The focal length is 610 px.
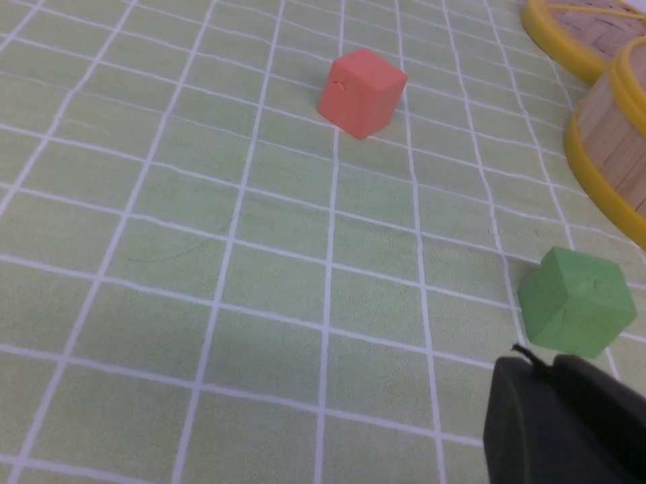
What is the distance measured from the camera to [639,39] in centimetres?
45.6

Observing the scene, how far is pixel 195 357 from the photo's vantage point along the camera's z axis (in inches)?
9.20

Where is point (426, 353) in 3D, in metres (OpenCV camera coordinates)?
(0.046, 0.049, 0.270)

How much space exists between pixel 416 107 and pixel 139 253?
0.24 meters

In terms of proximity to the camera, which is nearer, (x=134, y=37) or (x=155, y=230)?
(x=155, y=230)

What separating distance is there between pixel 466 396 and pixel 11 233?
0.20 meters

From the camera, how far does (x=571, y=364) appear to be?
11.1cm

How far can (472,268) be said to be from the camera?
1.050ft

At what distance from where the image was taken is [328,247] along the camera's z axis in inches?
11.77

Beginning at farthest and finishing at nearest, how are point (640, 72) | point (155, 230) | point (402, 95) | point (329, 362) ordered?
1. point (640, 72)
2. point (402, 95)
3. point (155, 230)
4. point (329, 362)

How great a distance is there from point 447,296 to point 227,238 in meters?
0.11

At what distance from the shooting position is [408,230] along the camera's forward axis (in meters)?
0.33

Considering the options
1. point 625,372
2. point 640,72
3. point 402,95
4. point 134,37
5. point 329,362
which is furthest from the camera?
point 640,72

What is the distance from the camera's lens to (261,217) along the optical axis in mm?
299

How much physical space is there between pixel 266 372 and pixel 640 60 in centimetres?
39.5

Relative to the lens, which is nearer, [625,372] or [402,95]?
[625,372]

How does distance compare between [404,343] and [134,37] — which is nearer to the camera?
[404,343]

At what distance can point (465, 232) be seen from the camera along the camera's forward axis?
34.1 cm

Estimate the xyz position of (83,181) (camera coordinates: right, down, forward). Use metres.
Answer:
(-0.111, -0.028, 0.281)

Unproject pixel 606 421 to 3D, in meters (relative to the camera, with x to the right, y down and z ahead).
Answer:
(0.043, 0.027, 0.094)

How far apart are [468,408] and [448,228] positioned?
0.11m

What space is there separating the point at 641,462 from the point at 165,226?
0.743ft

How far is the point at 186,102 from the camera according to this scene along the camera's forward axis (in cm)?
34.8
